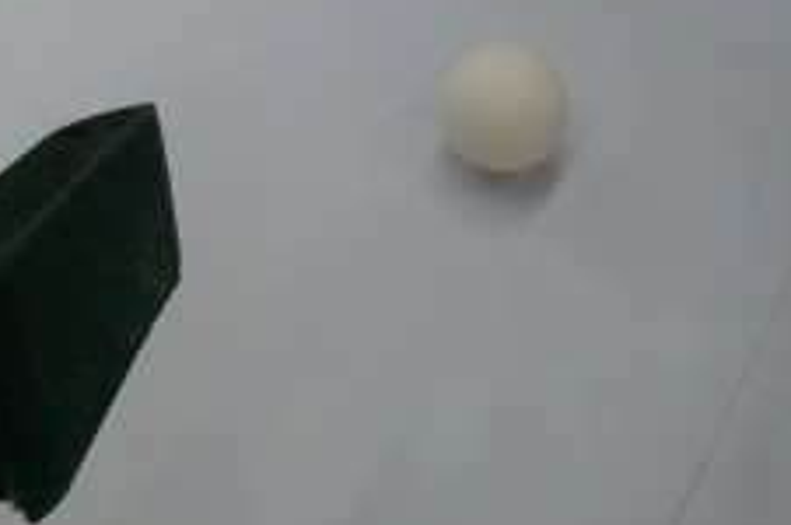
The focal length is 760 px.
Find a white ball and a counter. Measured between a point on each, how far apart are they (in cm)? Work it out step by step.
White ball: at (505, 106), depth ≈ 22.3 cm
Counter: at (407, 369), depth ≈ 20.9 cm
Offset in the image plane ≈ 7.9 cm
Depth offset = 22.3 - 20.9 = 1.4 cm
Total distance = √(offset in the image plane² + depth offset²) = √(7.9² + 1.4²) = 8.0 cm
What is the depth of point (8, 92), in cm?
25.0
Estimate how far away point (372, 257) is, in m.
0.23
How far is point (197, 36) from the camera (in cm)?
27.3
